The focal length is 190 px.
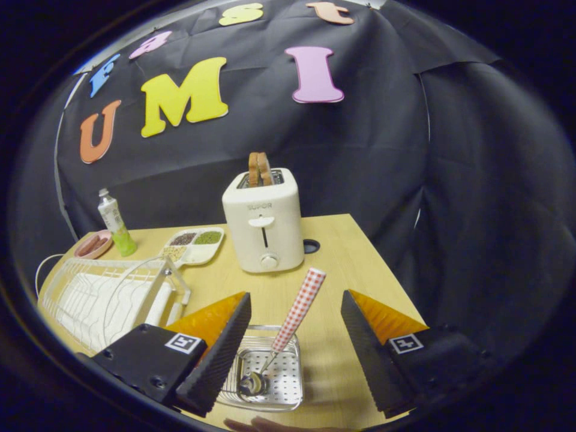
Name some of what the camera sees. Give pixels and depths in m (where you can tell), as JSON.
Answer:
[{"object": "basket", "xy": [285, 384]}, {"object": "bottle", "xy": [116, 223]}, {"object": "toaster", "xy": [264, 219], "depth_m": 0.296}, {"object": "dish rack", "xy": [108, 297]}, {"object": "spoon", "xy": [289, 327]}, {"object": "small dish", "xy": [93, 245]}]

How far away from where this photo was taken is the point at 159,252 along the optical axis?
0.401 meters

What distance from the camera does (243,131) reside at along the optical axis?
0.526 metres

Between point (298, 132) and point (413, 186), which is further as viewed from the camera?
point (413, 186)

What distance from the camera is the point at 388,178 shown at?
615 mm

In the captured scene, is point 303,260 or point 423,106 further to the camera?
point 423,106

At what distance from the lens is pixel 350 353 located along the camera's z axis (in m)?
0.171

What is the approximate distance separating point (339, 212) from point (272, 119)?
424 mm

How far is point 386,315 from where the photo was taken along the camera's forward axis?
9.1 centimetres

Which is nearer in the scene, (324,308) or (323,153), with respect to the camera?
(324,308)

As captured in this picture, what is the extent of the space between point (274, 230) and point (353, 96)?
1.815ft

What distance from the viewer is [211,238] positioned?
1.542 feet

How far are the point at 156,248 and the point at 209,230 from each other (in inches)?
7.21

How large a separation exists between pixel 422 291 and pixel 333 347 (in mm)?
695

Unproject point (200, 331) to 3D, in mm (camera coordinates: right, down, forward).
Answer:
(-50, 72, 80)

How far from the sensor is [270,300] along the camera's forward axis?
0.931ft

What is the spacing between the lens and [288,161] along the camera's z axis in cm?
58.1

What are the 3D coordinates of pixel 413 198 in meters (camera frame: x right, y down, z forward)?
(0.497, -0.085, 0.649)
